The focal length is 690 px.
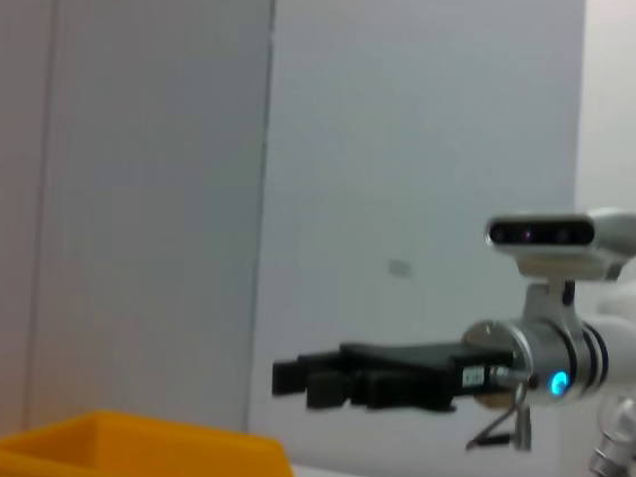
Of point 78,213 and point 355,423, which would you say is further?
point 355,423

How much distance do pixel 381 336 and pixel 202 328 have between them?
0.784 ft

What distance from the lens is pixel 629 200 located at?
2.701 meters

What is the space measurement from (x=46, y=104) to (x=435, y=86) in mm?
509

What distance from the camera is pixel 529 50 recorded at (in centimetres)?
86.7

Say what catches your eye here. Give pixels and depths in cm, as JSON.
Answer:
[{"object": "yellow trash can", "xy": [138, 467], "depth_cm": 61.1}]

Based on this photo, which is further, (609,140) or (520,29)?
(609,140)

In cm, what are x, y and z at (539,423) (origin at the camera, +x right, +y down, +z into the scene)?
(27.2, 22.7, 84.9)

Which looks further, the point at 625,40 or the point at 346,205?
the point at 625,40

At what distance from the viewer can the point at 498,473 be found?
859mm

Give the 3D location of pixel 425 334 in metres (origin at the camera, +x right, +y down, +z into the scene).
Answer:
(0.139, 0.124, 0.893)

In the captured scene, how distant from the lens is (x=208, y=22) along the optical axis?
31.11 inches

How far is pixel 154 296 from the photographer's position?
721 millimetres

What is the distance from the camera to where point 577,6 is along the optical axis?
852mm

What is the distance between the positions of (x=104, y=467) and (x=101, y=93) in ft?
1.102

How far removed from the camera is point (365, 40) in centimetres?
92.8

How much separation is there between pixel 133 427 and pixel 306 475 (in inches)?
12.30

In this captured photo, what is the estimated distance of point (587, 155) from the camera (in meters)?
2.745
